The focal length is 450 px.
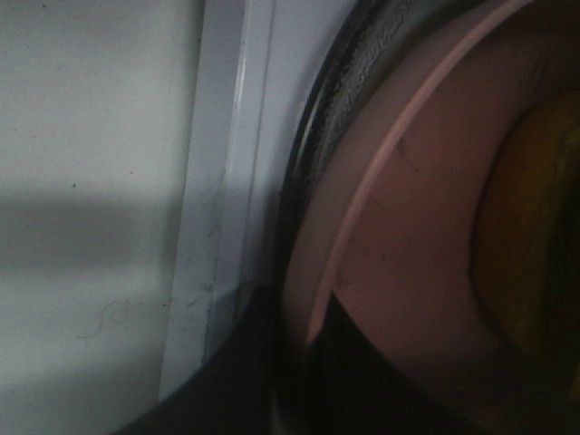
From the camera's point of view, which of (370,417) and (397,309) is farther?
(397,309)

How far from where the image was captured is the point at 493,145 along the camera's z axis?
0.152m

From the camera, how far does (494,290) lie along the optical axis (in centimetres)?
15.1

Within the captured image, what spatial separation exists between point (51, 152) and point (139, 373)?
0.275 ft

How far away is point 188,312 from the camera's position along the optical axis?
13.4 centimetres

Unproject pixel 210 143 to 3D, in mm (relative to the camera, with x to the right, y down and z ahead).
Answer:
(-23, -16, 131)

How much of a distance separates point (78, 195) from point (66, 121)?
0.077 feet

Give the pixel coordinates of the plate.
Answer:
[399, 263]

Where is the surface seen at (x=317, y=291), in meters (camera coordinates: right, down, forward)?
(0.006, 0.019, 0.094)

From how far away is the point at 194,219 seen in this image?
0.136 meters

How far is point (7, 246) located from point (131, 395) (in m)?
0.069

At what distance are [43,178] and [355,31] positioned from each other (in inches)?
4.13

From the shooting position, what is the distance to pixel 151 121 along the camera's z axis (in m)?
0.158

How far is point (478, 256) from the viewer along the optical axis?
156 millimetres

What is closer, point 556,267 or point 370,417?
point 370,417

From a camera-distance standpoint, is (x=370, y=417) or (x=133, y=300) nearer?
(x=370, y=417)

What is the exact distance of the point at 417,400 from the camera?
6.8 centimetres

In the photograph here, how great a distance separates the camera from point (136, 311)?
6.43 inches
